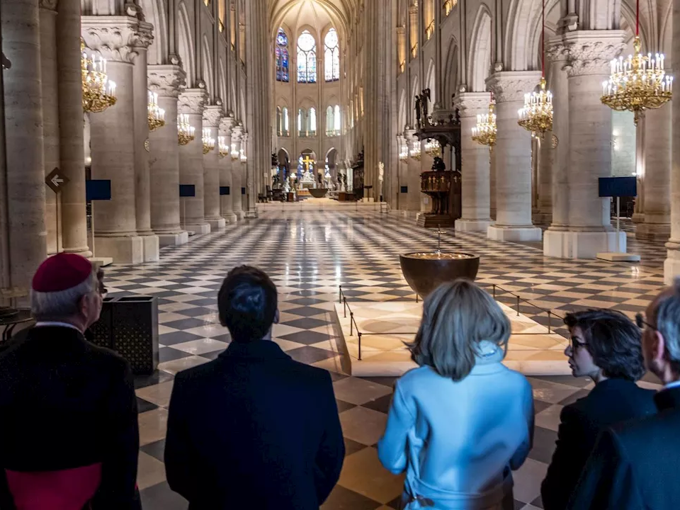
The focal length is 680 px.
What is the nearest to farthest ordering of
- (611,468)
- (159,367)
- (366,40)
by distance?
(611,468)
(159,367)
(366,40)

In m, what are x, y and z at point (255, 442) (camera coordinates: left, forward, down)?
(0.25, 1.98, 0.55)

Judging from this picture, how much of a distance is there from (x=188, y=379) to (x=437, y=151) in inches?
1038

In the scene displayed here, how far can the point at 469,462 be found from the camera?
2.30 meters

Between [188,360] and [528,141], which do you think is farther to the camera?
[528,141]

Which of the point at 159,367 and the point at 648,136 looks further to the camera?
the point at 648,136

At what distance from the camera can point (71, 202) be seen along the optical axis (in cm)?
1007

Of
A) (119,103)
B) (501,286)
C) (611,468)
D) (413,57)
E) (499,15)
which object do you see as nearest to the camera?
(611,468)

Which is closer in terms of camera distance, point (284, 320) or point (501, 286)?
point (284, 320)

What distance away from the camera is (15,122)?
22.8ft

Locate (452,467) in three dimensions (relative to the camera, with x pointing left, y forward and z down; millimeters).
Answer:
(-379, 2303, 715)

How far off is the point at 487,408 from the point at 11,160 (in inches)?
244

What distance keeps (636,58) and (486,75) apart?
1130cm

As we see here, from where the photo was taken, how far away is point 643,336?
1735 mm

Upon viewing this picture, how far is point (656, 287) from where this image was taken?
414 inches

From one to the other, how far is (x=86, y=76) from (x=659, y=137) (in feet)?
53.4

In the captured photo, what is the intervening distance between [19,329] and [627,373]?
5398 mm

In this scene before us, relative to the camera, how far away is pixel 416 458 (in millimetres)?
2366

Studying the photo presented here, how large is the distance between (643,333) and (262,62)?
52.6 metres

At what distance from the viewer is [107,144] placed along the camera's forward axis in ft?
45.1

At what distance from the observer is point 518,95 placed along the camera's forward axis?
19390mm

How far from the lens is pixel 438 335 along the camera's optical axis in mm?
2219

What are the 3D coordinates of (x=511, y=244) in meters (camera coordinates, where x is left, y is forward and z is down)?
(-4.61, 18.58, -0.30)
